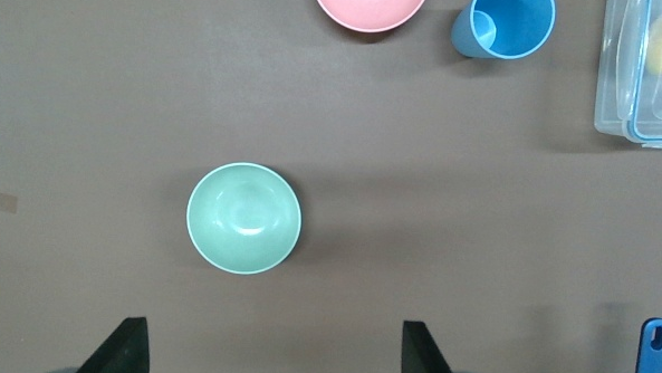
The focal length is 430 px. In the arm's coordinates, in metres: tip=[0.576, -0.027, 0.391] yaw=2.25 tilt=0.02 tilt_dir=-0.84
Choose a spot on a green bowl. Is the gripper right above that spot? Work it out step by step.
Green bowl: pixel (243, 218)
Where the gripper would land: (302, 182)
Gap right in the image ≈ -0.077 m
Gap up in the image ≈ -0.044 m
Image right, in the arm's axes = (cos(yaw), sin(yaw)) = (cos(2.25), sin(2.25)) = (-0.628, 0.778)
Image up, in the arm's axes = (-sin(yaw), cos(yaw)) = (-0.778, -0.628)
Move = gap right · image right + gap up · image up = -0.077 · (-0.628, 0.778) + (-0.044) · (-0.778, -0.628) = (0.083, -0.032) m
New position = tip + move = (0.576, -0.027) + (0.083, -0.032) = (0.659, -0.059) m
Distance to move = √(0.083² + (-0.032)²) = 0.089 m
Lined up (within 0.02 m)? 0.089 ≥ 0.02, so no
